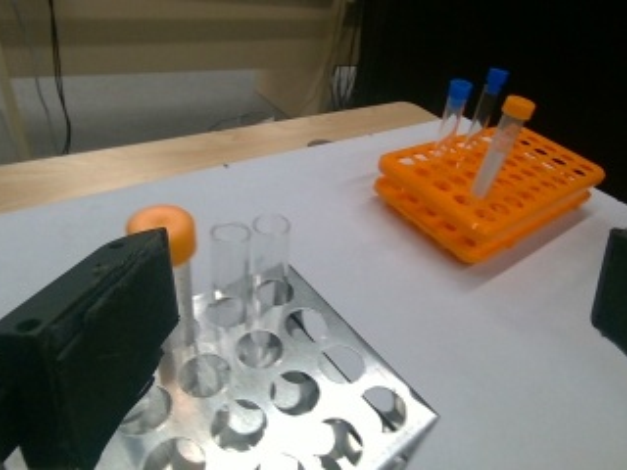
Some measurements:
What's the depth to the surface at 349,292? Tell me briefly.
Answer: Close to 0.31 m.
Report the depth value at the surface at 18,114. Tell me briefly.
Answer: Depth: 1.36 m.
Relative to the camera, is the surface at 24,138 nearer than the surface at 177,87?
Answer: Yes.
Of the surface at 144,57 and the surface at 386,245, which sits deeper in the scene? Tell me briefly.
Answer: The surface at 144,57, I'd say.
